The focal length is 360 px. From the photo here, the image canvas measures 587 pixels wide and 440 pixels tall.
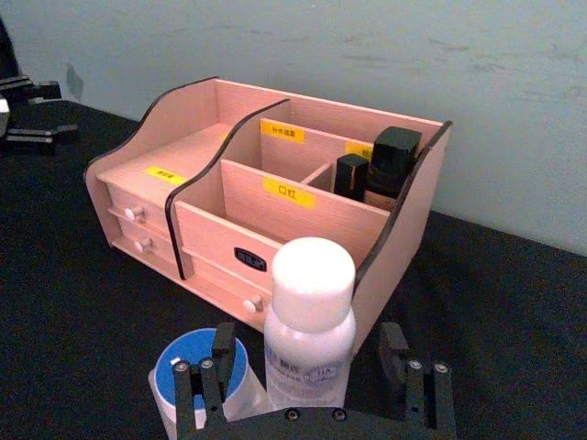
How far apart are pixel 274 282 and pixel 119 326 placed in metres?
0.213

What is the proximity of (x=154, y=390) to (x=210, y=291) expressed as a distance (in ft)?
0.378

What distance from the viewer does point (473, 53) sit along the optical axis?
1.164 ft

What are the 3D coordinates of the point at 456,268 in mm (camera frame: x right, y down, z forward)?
(165, 48, 359)

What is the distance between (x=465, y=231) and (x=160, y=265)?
333 mm

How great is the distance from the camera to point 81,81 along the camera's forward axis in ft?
2.444

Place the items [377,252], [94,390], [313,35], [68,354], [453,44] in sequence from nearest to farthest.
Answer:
1. [377,252]
2. [94,390]
3. [68,354]
4. [453,44]
5. [313,35]

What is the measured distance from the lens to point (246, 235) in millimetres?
256

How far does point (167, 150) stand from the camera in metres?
0.388

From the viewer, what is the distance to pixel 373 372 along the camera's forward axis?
0.879 ft

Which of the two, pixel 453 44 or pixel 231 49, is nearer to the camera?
pixel 453 44

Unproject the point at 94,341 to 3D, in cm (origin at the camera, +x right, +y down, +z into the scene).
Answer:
(-15.7, 9.7, 28.7)

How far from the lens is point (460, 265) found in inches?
14.28

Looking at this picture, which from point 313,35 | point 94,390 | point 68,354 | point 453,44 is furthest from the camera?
point 313,35

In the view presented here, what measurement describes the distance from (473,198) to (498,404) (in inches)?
9.71

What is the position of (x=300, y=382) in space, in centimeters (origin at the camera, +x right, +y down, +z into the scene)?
(0.4, 7.5, 16.6)

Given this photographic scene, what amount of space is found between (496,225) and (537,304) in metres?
0.130

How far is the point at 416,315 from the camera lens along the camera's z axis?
31.0 cm

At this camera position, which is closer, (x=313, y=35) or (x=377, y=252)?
(x=377, y=252)

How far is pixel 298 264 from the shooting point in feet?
0.481

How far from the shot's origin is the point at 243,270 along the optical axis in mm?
279

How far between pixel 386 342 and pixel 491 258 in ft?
0.912

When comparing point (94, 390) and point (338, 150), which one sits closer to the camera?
point (94, 390)
